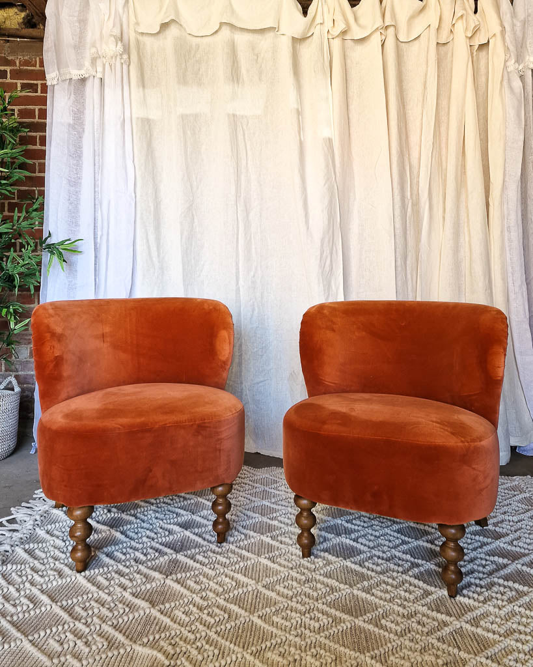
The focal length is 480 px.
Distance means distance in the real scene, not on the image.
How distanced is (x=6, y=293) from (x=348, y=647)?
2.63 metres

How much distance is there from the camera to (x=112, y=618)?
1.27 metres

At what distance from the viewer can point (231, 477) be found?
1.62 meters

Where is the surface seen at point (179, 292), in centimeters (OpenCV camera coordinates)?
(-47, -22, 264)

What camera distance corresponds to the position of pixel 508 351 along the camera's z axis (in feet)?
8.39

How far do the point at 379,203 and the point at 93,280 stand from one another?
61.0 inches

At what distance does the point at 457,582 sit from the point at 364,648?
353 mm

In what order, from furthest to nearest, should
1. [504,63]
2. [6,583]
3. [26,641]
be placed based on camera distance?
1. [504,63]
2. [6,583]
3. [26,641]

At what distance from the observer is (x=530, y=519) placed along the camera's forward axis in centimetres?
182

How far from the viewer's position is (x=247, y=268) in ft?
8.61

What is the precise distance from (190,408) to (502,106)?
2.20m

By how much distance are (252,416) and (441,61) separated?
2142mm

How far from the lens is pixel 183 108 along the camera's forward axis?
2570 mm

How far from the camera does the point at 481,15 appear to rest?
8.10ft

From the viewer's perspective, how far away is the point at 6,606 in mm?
1312

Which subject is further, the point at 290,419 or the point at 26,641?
the point at 290,419

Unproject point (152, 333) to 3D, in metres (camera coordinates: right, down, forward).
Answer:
(-0.46, 0.00, 1.96)

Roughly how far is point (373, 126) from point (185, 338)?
151 cm

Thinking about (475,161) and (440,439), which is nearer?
(440,439)

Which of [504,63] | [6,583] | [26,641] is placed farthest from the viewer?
[504,63]

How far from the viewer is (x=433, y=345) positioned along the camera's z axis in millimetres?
1732

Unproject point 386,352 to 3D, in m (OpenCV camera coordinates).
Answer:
(0.45, 0.07, 1.81)

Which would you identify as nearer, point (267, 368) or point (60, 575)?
point (60, 575)
